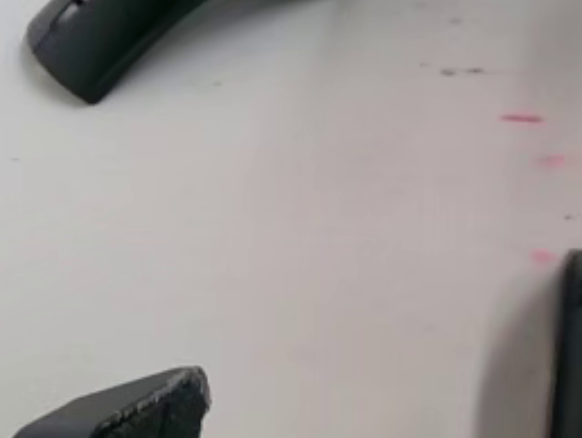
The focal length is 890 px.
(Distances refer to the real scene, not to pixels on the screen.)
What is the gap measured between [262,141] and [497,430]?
4.60 inches

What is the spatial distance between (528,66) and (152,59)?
0.400 ft

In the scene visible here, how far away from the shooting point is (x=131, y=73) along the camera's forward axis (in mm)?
302

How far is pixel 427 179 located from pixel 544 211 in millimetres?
34

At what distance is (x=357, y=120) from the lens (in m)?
0.264

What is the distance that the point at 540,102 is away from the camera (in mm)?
254

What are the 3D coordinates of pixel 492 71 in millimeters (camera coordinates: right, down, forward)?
(61, -44, 268)

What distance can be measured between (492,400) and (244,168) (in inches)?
4.09

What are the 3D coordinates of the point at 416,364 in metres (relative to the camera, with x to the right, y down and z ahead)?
(0.029, 0.033, 0.200)

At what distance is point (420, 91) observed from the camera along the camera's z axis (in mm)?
267

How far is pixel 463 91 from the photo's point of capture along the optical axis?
264 mm

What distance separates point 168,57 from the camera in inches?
11.96

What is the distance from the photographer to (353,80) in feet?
0.907

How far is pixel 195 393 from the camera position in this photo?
0.326 ft

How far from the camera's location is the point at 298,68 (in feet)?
0.938

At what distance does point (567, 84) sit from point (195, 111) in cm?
11.2

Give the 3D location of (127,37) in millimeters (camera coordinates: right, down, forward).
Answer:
(-50, -56, 297)
